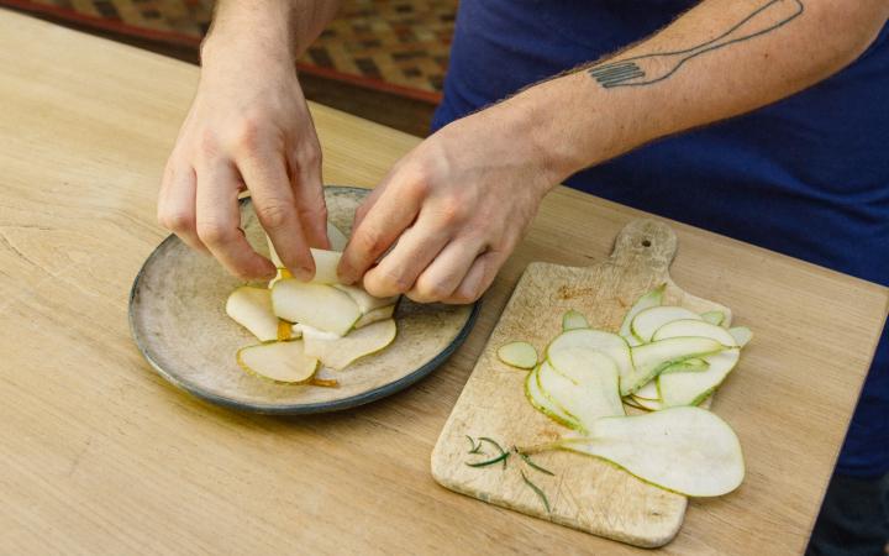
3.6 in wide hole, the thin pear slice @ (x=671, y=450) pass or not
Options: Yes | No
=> Yes
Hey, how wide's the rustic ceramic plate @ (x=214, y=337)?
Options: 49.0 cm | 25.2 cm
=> 25.2 cm
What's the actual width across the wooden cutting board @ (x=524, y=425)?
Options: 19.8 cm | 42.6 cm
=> 19.8 cm
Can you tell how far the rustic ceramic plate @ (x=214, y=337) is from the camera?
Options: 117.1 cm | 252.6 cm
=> 117.1 cm
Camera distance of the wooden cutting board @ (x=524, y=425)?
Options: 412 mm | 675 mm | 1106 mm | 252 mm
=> 1106 mm
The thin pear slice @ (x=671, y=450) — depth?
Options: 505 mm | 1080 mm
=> 1080 mm
